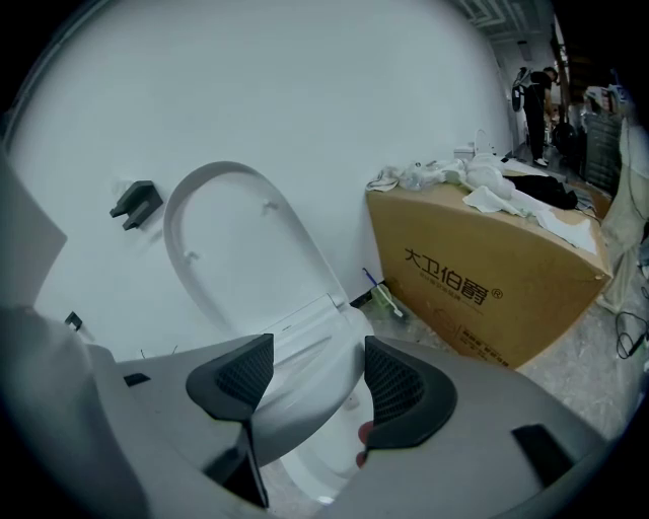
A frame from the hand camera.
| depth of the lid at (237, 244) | 37.8 cm. |
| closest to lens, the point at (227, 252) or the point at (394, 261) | The point at (227, 252). |
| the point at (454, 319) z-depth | 45.9 cm. |
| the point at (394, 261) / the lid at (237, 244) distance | 65.4 cm. |
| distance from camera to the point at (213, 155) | 38.4 cm. |
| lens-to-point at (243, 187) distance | 34.3 cm. |
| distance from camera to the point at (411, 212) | 44.9 cm. |
